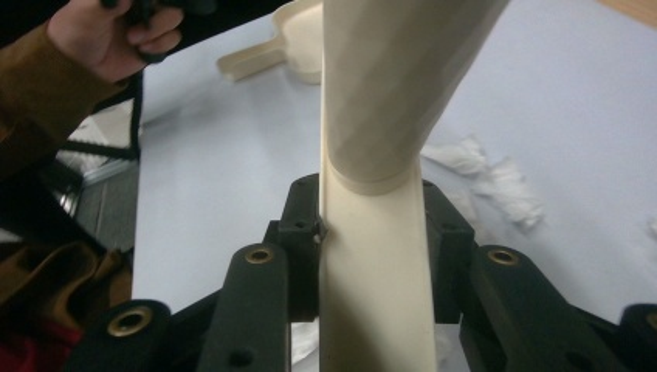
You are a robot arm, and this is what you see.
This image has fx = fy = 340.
> Judging from the image, how far is the spot at [504, 234] from the handle seen at [375, 256]? Spell it out.
Eighteen centimetres
> Calculate the distance from the spot at [371, 203] to the spot at [515, 234]. Spell it out.
Eighteen centimetres
> Distance, the spot at [99, 265] to the spot at [363, 250]? Spell it out.
Thirty-eight centimetres
> What distance is the handle seen at [375, 256] from the camera at? Spell it out.
Eight centimetres
> closest to cam between the spot at [99, 265] and the spot at [504, 234]?
The spot at [504, 234]
> From the camera's point of view, which is nearer: the spot at [371, 203] or the spot at [313, 99]?
The spot at [371, 203]
> The spot at [457, 247] is how far from the spot at [313, 99]? Spell it out.
Thirty centimetres
